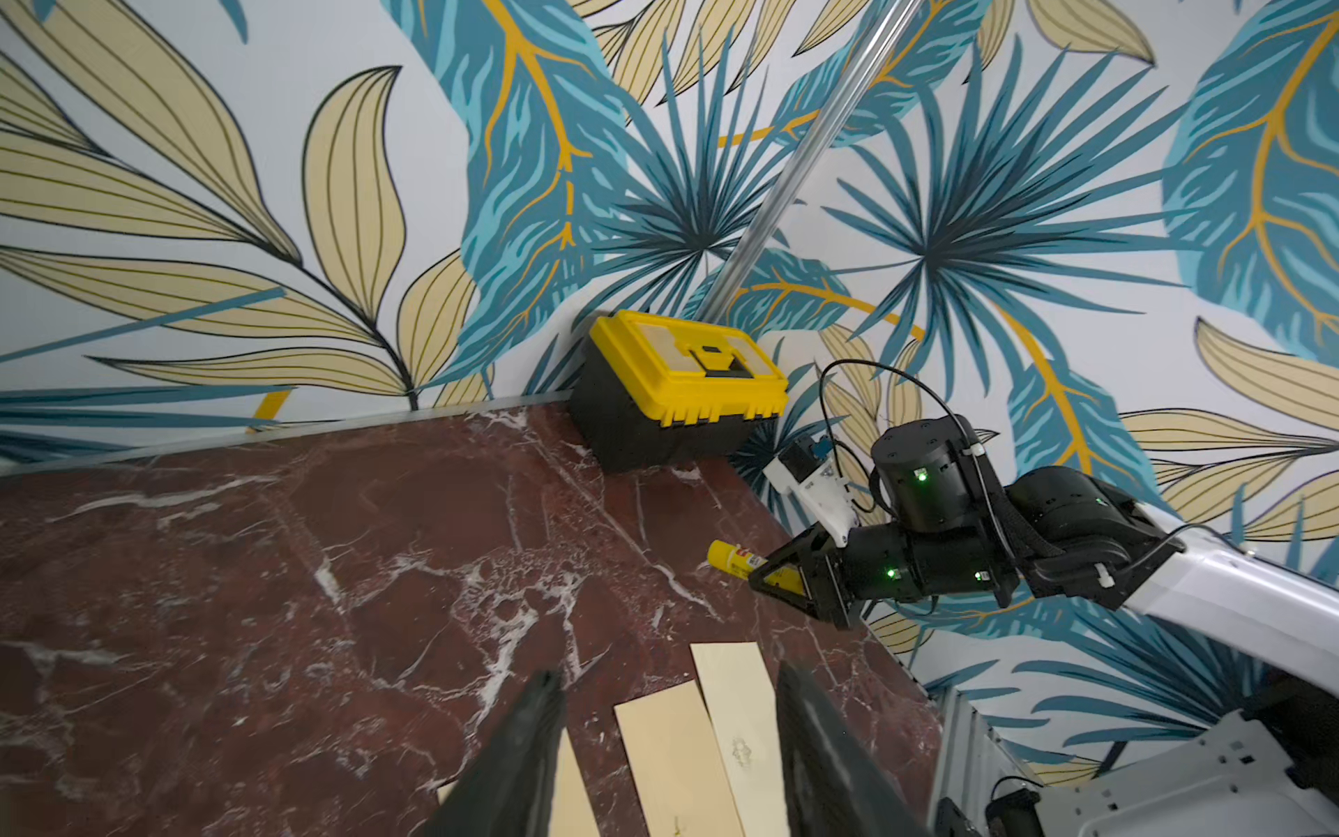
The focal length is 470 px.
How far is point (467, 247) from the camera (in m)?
0.509
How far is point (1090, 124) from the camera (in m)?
0.595
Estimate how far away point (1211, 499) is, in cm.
57.7
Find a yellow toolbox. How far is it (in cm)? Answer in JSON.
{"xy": [681, 385], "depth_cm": 61.6}
